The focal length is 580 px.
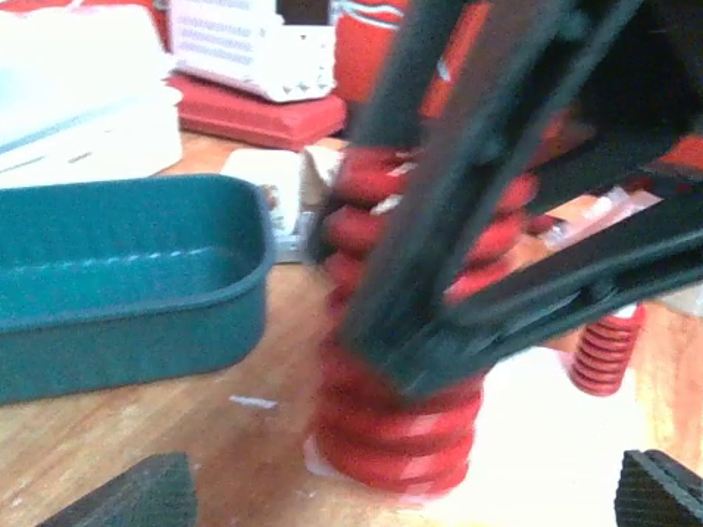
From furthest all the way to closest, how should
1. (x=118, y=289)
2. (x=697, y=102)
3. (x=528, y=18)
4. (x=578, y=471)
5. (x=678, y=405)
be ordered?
(x=118, y=289)
(x=678, y=405)
(x=578, y=471)
(x=697, y=102)
(x=528, y=18)

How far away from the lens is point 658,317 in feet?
1.280

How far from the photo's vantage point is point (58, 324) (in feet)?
0.969

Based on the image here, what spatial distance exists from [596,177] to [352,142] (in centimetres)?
5.3

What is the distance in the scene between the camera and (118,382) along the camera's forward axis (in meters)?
0.334

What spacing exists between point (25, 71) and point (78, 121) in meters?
0.053

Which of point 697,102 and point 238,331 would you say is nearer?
point 697,102

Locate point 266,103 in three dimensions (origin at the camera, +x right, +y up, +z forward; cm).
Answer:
(-9.3, 17.6, 64.8)

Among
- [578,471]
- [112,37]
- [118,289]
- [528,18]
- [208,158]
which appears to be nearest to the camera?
[528,18]

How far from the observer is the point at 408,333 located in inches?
2.97

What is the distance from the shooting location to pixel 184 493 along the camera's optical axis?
9.6cm

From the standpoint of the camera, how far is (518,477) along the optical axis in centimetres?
26.6

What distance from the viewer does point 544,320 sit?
2.99 inches

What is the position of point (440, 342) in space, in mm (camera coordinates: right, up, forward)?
(12, -10, 75)

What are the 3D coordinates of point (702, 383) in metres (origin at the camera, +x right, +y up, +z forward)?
(0.217, -0.074, 0.335)

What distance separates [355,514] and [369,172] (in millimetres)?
216

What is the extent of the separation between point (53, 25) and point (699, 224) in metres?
0.539

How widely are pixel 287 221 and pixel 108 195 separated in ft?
0.435

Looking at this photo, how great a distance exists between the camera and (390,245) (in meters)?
0.070

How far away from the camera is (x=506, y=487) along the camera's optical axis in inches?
10.29

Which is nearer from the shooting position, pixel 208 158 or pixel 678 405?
pixel 678 405

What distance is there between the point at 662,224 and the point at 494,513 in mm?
224

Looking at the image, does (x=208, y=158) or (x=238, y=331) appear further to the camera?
(x=208, y=158)
